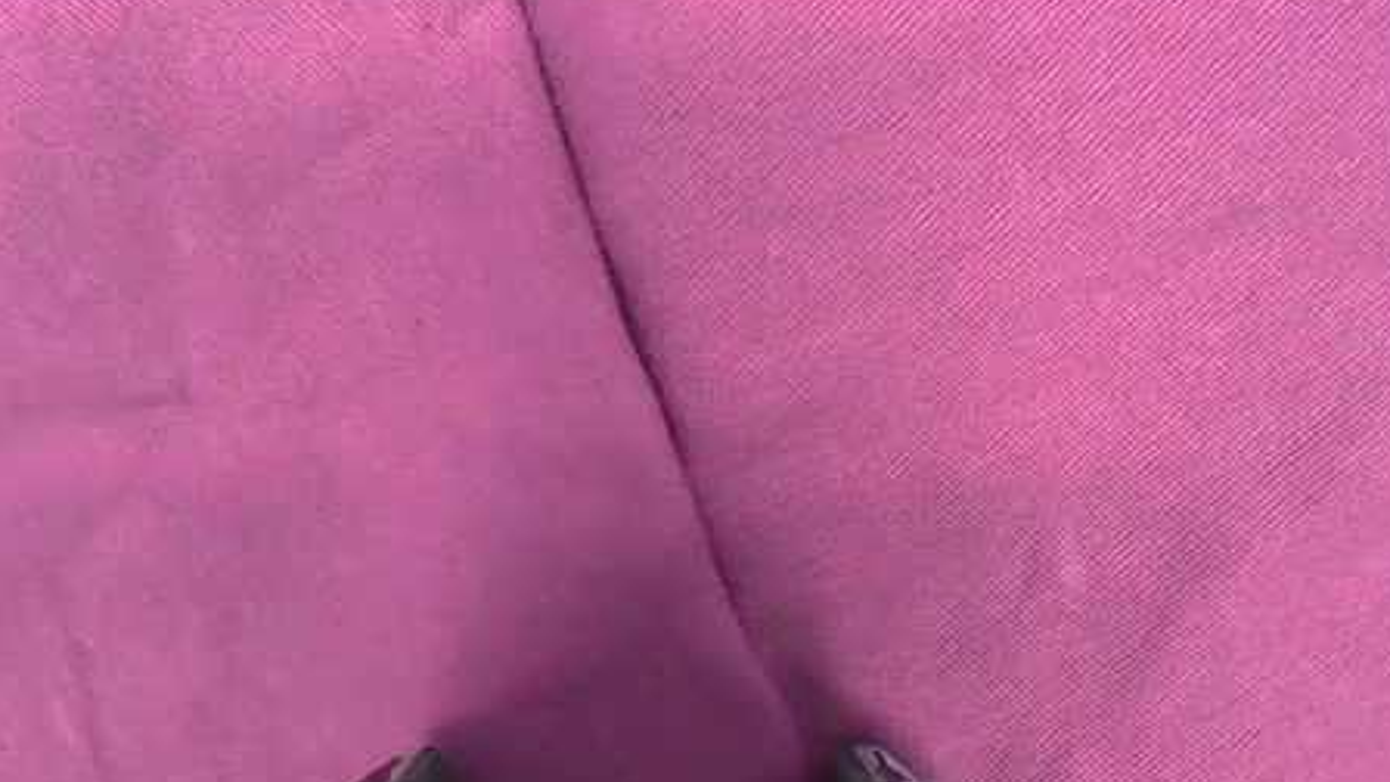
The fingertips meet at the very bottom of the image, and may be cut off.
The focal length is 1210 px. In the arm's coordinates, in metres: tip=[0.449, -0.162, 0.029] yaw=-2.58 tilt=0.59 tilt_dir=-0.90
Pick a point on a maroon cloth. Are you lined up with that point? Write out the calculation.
Maroon cloth: pixel (622, 305)
Spot straight below the gripper: (642, 761)
Gap right in the image ≈ -0.002 m
Gap up in the image ≈ 0.055 m
Image right, in the arm's axes = (cos(yaw), sin(yaw)) = (cos(-2.58), sin(-2.58)) = (-0.846, -0.533)
Image up, in the arm's axes = (-sin(yaw), cos(yaw)) = (0.533, -0.846)
Move = gap right · image right + gap up · image up = -0.002 · (-0.846, -0.533) + 0.055 · (0.533, -0.846) = (0.031, -0.045) m
New position = tip + move = (0.449, -0.162) + (0.031, -0.045) = (0.480, -0.207) m
Distance to move = √(0.031² + (-0.045)²) = 0.055 m
Lined up (within 0.02 m)? 0.055 ≥ 0.02, so no
